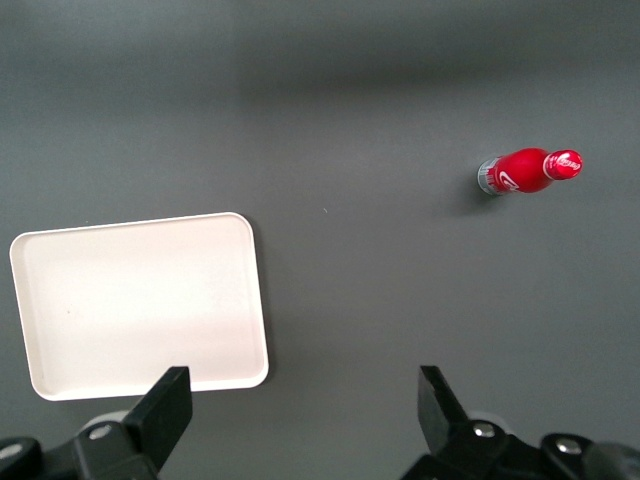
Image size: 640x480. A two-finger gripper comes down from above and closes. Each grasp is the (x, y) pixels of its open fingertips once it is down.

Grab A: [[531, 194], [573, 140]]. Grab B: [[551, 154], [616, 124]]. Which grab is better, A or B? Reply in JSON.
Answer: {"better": "A", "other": "finger_hits_object"}

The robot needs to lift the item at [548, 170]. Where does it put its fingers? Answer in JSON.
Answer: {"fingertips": [[549, 146], [552, 189]]}

